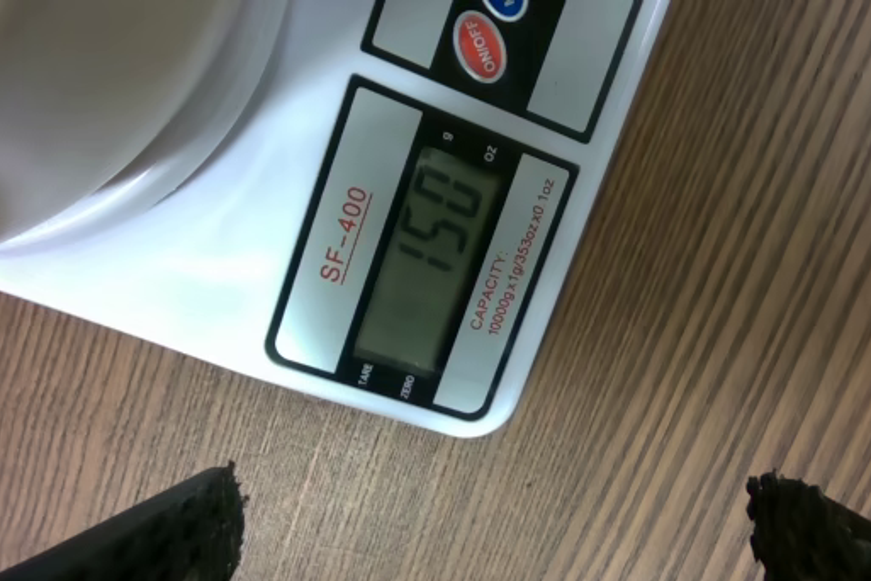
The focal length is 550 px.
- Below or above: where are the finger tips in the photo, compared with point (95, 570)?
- The finger tips appear above point (95, 570) in the photo.
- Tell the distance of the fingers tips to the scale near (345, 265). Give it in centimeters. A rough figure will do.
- The fingertips are 7 cm from the scale near (345, 265).
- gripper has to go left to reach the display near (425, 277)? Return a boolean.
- true
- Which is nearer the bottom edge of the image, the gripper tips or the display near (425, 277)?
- The gripper tips are closer to the bottom edge than the display near (425, 277).
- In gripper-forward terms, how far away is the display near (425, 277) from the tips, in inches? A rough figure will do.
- The display near (425, 277): 2 in.
